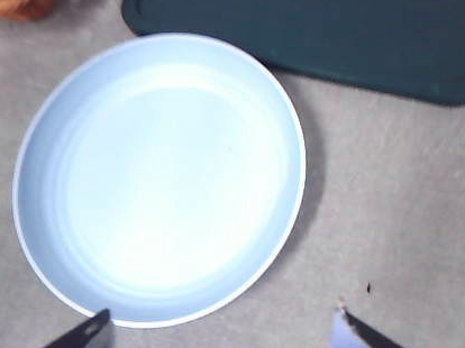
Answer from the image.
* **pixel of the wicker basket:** not found
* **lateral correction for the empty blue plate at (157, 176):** left
